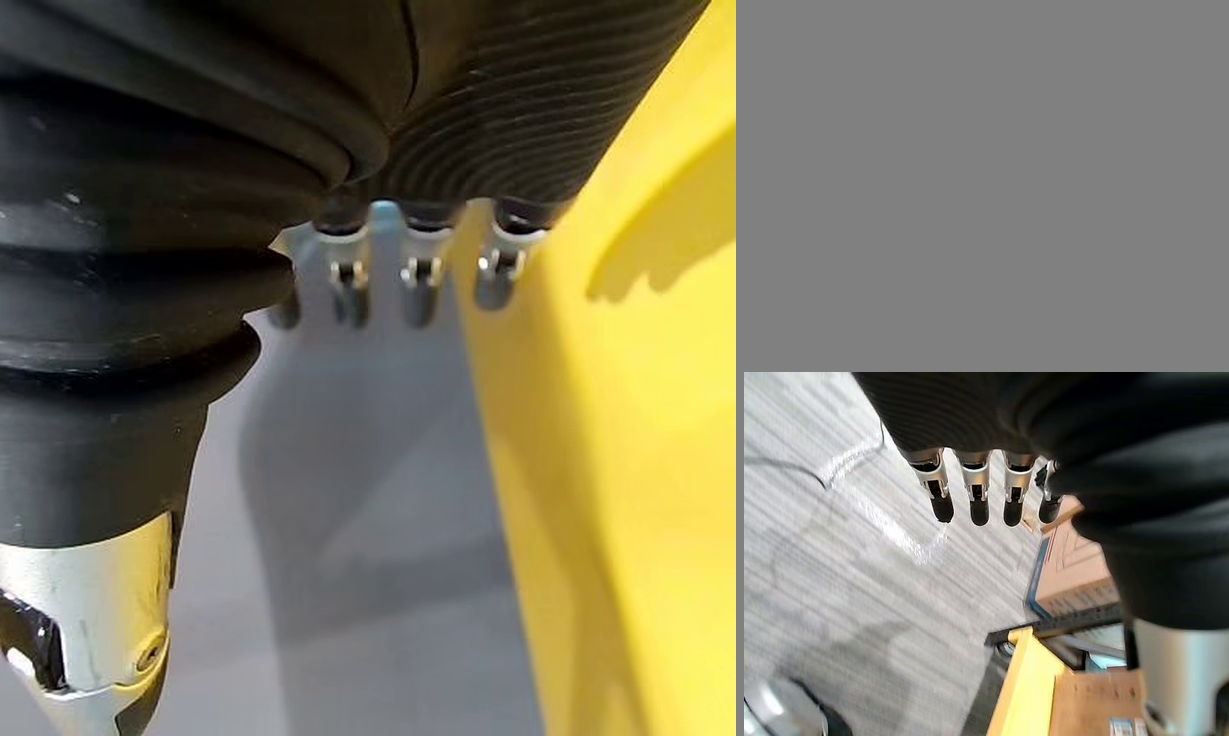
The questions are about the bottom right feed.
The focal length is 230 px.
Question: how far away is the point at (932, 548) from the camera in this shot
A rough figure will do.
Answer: About 30 in.

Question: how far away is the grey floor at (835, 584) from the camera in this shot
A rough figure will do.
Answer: About 22 in.

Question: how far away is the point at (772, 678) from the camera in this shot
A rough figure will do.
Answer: About 17 in.

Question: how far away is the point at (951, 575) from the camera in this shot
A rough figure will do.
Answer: About 30 in.

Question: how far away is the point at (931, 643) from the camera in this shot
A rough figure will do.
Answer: About 25 in.

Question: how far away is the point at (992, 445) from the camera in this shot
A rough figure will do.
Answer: About 3 in.

